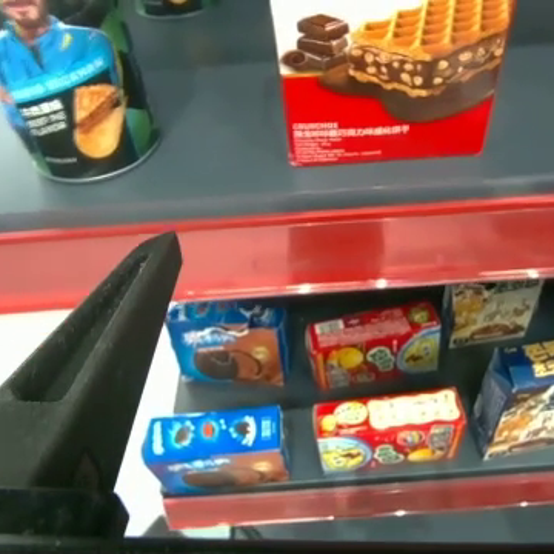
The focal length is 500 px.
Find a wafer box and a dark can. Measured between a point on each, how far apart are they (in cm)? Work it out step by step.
Wafer box: pixel (391, 77), depth ≈ 21.1 cm
Dark can: pixel (66, 93), depth ≈ 21.5 cm
Difference across the image ≈ 13.9 cm
Depth difference = 21.5 - 21.1 = 0.4 cm
Distance = √(difference across the image² + depth difference²) = √(13.9² + 0.4²) = 13.9 cm
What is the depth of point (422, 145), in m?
0.241
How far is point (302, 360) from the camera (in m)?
0.600
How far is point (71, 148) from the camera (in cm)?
23.1
